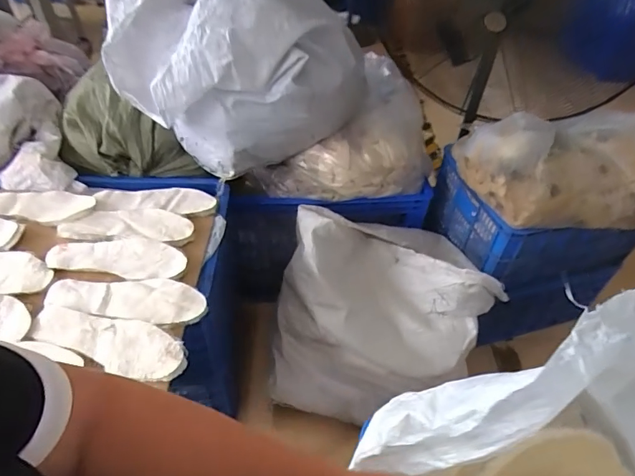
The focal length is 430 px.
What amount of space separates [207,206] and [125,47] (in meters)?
0.397

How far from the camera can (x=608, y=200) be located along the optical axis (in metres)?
0.990

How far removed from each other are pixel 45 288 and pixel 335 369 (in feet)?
2.125

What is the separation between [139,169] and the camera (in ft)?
3.642

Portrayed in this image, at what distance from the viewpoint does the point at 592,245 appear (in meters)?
1.166

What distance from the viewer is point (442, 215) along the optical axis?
1.397 m

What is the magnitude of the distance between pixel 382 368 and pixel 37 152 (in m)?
0.935

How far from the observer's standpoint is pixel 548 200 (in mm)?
993

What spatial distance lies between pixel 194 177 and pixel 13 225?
37.9 centimetres

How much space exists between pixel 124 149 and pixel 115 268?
33.3cm

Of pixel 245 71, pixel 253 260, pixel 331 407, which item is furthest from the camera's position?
pixel 253 260

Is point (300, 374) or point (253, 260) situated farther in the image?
point (253, 260)

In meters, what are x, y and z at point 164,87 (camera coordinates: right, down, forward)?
(-0.297, -0.297, 0.885)

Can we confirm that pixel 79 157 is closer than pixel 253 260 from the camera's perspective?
Yes

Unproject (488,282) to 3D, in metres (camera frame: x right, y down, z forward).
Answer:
(0.417, 0.109, 1.019)

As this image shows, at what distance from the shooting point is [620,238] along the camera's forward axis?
3.773 feet

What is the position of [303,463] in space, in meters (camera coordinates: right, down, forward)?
(-0.011, 0.193, 0.373)

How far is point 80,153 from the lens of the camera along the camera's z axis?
107.9cm

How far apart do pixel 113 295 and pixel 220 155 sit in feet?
1.277

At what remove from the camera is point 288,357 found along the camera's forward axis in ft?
3.911

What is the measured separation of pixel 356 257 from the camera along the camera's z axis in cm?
110.9

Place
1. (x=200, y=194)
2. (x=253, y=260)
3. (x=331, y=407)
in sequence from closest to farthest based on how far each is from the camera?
(x=200, y=194) < (x=331, y=407) < (x=253, y=260)

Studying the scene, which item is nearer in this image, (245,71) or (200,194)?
(245,71)
